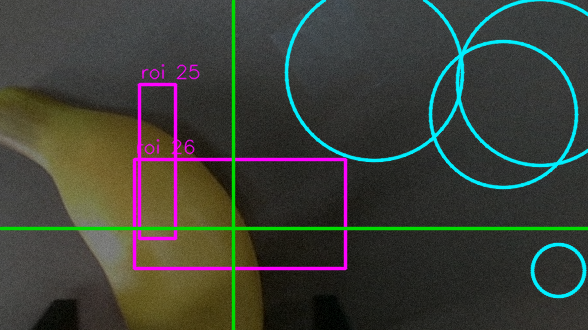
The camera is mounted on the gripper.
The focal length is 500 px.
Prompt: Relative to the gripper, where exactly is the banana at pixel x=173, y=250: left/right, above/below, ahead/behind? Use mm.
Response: Reaching the banana at pixel x=173, y=250 means the fingers travel 4 mm left, 34 mm up and 35 mm back.

